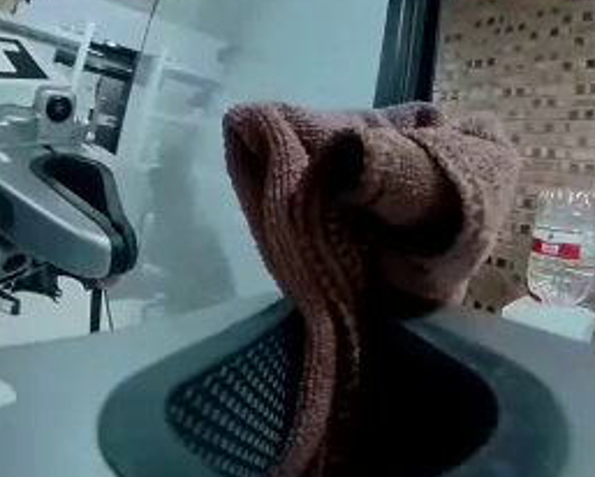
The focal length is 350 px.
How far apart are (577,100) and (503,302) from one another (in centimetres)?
97.1

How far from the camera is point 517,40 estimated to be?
1.334m

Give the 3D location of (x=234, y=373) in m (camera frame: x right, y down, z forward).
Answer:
(-0.014, 0.031, 0.082)

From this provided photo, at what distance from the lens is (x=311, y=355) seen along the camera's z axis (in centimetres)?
10.1

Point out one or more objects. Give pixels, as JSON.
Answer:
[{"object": "cloth", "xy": [362, 197]}]

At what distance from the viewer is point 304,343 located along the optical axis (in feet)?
0.343

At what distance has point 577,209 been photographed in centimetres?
100.5

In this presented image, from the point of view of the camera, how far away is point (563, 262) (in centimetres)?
104.3

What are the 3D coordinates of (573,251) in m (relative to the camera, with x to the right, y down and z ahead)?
(0.915, 0.100, 1.013)

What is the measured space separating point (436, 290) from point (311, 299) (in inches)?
1.42

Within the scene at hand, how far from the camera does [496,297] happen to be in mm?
1531

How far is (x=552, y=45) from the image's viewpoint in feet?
3.943

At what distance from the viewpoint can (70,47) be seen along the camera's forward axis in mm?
2138
